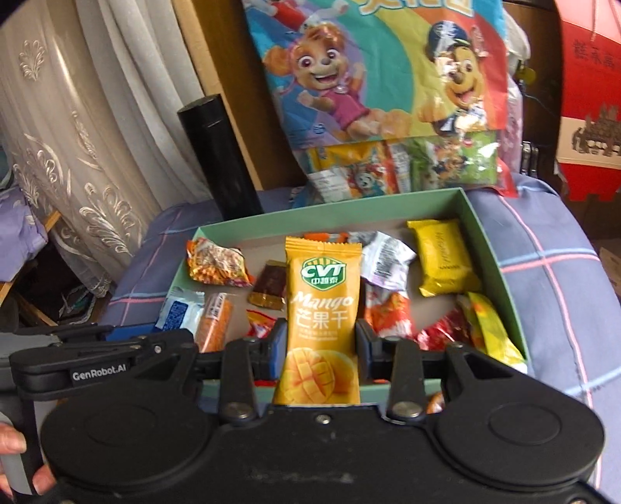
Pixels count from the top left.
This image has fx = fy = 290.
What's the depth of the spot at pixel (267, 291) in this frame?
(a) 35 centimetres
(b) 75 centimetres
a
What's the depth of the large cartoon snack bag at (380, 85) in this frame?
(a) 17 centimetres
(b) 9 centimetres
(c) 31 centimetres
c
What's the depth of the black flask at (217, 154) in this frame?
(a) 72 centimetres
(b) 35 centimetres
b
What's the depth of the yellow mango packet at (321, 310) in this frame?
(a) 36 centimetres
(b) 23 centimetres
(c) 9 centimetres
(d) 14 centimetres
d
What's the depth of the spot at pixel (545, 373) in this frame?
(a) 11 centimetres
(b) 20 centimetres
b
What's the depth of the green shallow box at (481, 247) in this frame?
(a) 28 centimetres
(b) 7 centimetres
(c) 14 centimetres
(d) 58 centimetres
a
